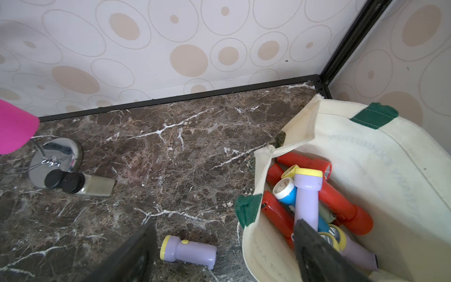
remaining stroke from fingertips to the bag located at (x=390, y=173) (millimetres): 131
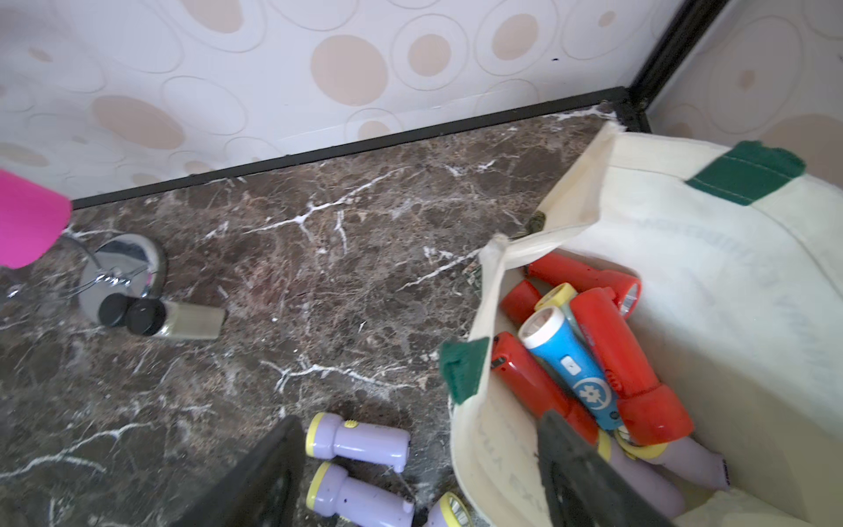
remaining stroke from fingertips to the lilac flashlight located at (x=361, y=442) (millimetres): 160
